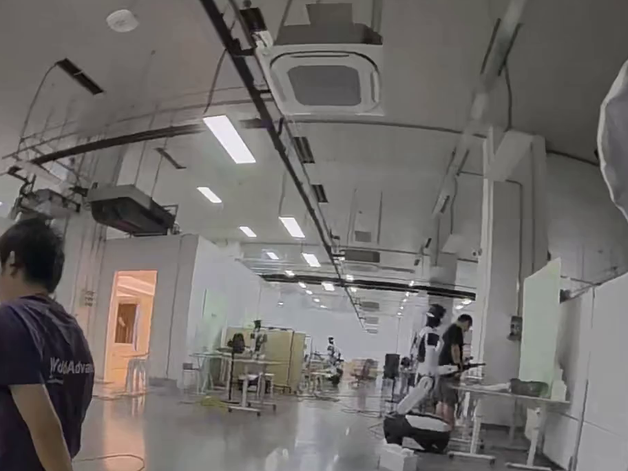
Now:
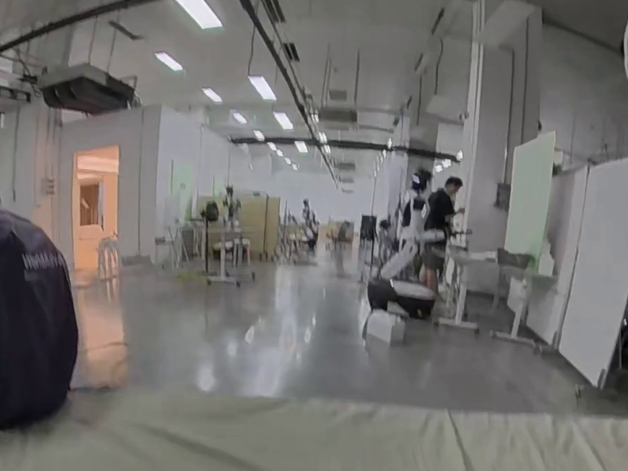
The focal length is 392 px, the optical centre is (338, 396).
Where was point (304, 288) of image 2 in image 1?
[326, 424]
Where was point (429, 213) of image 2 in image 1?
[443, 347]
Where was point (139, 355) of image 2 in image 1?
[155, 469]
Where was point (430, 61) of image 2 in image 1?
[444, 200]
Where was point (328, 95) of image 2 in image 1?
[354, 236]
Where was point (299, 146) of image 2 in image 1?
[327, 285]
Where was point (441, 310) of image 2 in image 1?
[457, 444]
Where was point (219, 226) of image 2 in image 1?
[245, 358]
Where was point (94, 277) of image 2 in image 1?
[121, 392]
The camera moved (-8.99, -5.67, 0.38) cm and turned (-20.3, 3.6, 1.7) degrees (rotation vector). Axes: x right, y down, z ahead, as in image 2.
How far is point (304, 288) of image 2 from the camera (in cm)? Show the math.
In image 1: (326, 424)
Lens distortion: small
With the camera's turn undone = (326, 424) rotated by (20.3, -3.6, -1.7) degrees = (299, 283)
Disparity in x = 299 - 304 = -5 px, too small to triangulate
Estimated depth ≈ 495.0 cm
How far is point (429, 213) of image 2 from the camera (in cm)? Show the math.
In image 1: (443, 347)
Lens distortion: too large to triangulate
Estimated depth ≈ 362.4 cm
